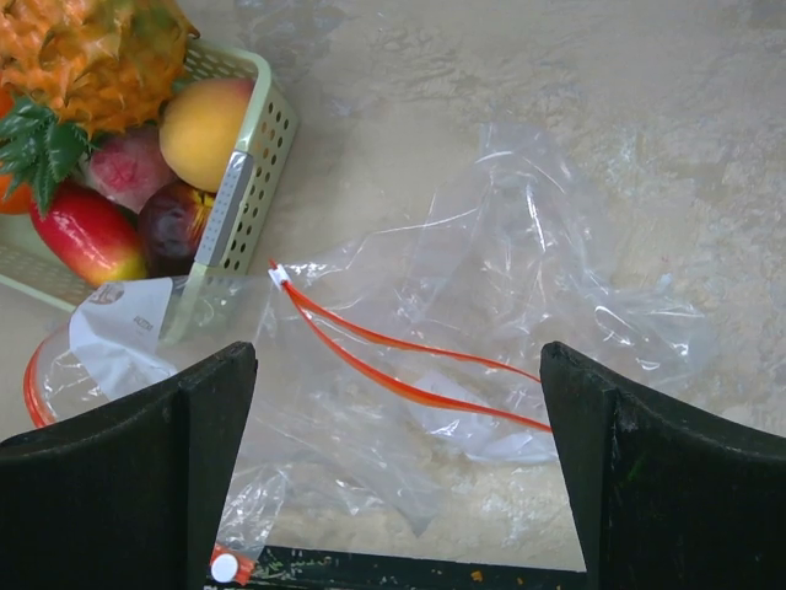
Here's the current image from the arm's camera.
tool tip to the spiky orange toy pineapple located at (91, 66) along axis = 19.0 centimetres
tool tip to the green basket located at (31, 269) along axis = 18.3 centimetres
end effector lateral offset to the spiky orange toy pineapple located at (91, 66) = left by 17.3 centimetres
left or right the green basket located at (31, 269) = left
